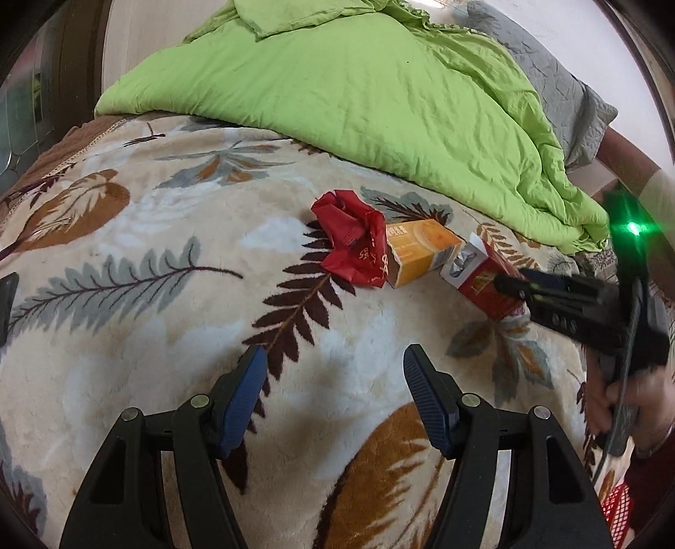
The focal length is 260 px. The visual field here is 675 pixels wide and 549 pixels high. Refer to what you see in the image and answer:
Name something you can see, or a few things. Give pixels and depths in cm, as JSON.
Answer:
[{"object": "green quilt", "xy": [379, 106], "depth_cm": 35.9}, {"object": "crumpled red wrapper", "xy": [354, 240], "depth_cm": 21.0}, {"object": "leaf-pattern blanket", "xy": [126, 346], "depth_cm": 11.7}]

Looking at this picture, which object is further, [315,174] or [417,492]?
[315,174]

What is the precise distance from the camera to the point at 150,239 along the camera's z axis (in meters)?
0.17

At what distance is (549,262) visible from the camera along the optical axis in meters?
0.41

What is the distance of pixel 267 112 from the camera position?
325 mm

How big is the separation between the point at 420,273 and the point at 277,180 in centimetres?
16.7

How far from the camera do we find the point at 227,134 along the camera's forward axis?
1.004ft

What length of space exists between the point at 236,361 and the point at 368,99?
0.42 m

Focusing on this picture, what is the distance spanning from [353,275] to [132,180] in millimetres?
260

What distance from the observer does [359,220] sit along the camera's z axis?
0.674 ft

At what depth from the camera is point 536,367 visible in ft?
0.69

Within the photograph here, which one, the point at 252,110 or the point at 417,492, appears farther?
the point at 252,110

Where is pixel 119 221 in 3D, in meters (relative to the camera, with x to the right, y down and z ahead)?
(-0.200, -0.055, 0.172)

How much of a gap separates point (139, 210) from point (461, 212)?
444mm

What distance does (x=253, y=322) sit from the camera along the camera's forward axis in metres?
0.16

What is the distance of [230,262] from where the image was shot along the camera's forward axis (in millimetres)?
171

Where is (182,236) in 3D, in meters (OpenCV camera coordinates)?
(-0.121, -0.036, 0.176)

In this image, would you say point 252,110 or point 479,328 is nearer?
point 479,328
